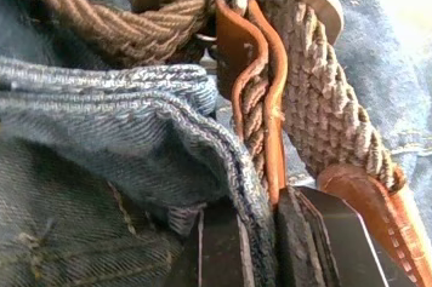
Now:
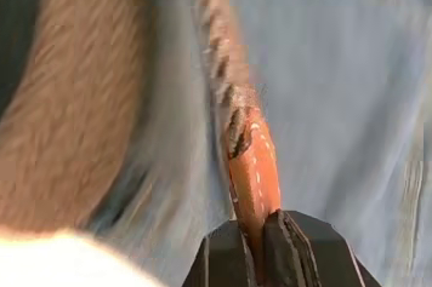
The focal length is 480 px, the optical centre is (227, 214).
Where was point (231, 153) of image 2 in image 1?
moved
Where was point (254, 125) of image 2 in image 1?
moved
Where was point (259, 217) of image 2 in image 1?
moved
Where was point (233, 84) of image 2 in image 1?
moved
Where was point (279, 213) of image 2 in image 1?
on the gripper
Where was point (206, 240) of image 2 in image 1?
on the gripper
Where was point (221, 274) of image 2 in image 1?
on the gripper
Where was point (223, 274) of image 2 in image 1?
on the gripper
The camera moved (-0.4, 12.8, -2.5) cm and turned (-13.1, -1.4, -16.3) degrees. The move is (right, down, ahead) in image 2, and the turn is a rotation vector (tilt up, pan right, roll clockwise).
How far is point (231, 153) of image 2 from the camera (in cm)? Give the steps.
Same point in image 1: it moved, so can't triangulate
Estimated depth ≈ 9.1 cm
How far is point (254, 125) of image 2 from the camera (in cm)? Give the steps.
Same point in image 1: it moved, so can't triangulate
Estimated depth ≈ 9.2 cm
